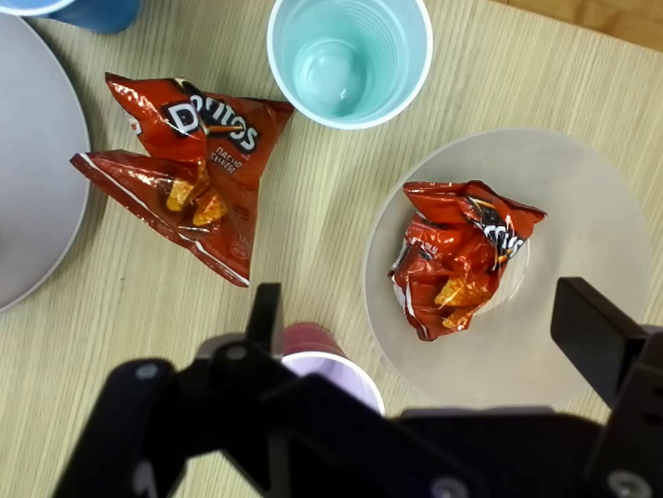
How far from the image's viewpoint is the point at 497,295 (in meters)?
0.442

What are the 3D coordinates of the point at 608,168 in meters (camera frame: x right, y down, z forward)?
(0.230, -0.067, 0.425)

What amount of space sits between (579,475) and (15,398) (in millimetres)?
457

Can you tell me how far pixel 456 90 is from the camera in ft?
1.333

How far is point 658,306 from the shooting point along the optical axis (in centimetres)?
45.2

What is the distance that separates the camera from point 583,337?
14.4 cm

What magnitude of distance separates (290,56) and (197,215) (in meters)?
0.119

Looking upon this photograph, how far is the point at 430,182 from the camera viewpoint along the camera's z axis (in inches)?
16.00

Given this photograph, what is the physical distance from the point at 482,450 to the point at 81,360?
0.405 metres

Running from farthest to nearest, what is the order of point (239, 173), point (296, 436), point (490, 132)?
point (490, 132)
point (239, 173)
point (296, 436)

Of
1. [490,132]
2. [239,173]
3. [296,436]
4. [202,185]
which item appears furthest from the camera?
[490,132]

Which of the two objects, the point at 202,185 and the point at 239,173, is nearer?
the point at 202,185

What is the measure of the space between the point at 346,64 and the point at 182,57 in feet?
0.410

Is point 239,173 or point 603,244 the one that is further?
point 603,244

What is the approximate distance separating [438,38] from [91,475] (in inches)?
15.58

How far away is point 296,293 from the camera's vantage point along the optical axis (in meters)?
0.420

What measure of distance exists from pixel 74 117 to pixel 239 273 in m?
0.180

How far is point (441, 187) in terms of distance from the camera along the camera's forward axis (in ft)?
1.226

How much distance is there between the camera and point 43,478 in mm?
427

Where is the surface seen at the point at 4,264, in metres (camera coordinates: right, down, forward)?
(-0.256, 0.012, 0.392)

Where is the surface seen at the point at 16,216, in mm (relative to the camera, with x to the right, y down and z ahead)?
(-243, -25, 387)

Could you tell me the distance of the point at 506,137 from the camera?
0.404 m
